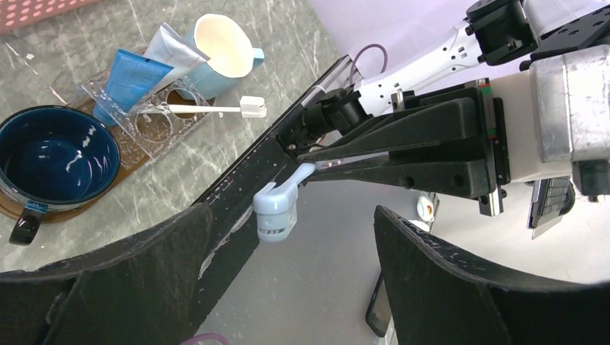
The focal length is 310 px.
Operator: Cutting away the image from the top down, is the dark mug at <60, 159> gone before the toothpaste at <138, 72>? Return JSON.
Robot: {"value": "no"}
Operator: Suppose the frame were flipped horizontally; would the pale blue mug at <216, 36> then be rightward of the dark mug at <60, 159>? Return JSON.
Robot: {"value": "no"}
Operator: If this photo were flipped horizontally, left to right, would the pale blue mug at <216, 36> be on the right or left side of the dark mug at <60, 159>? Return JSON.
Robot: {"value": "left"}
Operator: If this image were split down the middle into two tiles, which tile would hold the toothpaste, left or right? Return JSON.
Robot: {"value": "left"}
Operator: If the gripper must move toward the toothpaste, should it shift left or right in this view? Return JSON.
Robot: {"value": "left"}
